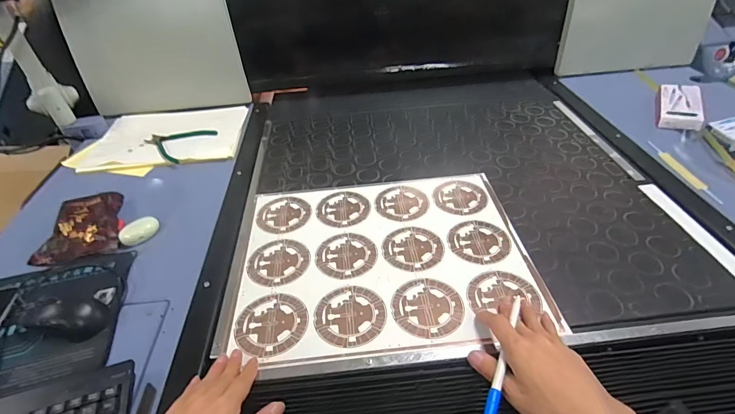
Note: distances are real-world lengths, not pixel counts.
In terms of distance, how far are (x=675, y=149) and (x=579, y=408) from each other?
64.8cm

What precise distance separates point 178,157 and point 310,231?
363 mm

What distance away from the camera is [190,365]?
0.46 meters

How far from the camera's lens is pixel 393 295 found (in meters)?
0.52

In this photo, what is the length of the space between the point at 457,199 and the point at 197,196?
18.15 inches

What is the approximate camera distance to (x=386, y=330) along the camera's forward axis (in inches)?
18.90

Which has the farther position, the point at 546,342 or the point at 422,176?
the point at 422,176

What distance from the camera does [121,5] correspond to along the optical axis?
0.90 metres

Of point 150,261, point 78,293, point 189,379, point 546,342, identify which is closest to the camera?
point 546,342

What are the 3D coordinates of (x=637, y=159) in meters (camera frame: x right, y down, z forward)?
(0.502, -0.088, 0.728)

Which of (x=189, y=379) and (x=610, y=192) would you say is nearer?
(x=189, y=379)

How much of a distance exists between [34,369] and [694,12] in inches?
55.56

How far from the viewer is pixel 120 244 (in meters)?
0.65

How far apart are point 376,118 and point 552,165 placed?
0.39 metres

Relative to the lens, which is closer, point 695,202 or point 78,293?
point 78,293

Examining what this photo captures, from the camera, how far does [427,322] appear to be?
48.6cm

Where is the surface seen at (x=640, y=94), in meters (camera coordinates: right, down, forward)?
(0.615, -0.254, 0.881)

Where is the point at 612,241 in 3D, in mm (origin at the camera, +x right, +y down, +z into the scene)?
(356, 50, 570)

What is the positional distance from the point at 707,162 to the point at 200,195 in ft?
3.08

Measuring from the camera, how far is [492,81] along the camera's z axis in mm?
1026

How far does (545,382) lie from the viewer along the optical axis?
1.197 ft

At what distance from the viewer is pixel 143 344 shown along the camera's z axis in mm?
482

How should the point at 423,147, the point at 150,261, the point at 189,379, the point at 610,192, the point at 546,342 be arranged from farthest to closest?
the point at 423,147
the point at 610,192
the point at 150,261
the point at 189,379
the point at 546,342
